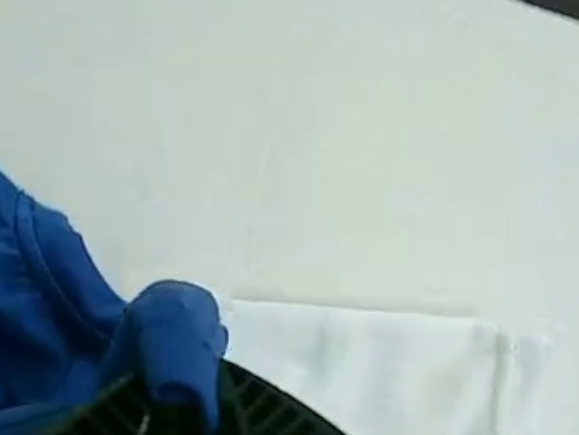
> Need the farther of the spot at x=513, y=36 and the spot at x=14, y=288 from the camera. Tell me briefly.
My answer is the spot at x=513, y=36.
> What is the direct line distance between the white folded cloth at x=402, y=388 and the spot at x=215, y=259? Answer in cm. Tell me briefly.
Approximately 10 centimetres.
> Please identify which of the spot at x=542, y=43 and the spot at x=215, y=259 is nearest the camera. Tell me briefly.
Closer: the spot at x=215, y=259
> How far is the white folded cloth at x=402, y=388 from me, looking through this camera? Answer in cm. Tell me briefly.
Estimated at 32 centimetres.
> At what distance from the camera does the spot at x=239, y=317 appear? Answer in cm. Tell me briefly.
Roughly 31 centimetres.
> Find the distance between the spot at x=542, y=43 and the spot at x=43, y=58. Answer in cm. Tell me briefly.
I get 28 centimetres.
> Work out how far the spot at x=239, y=317 is from the spot at x=513, y=36. Answer in cm. Tell me briefly.
Looks like 24 centimetres.
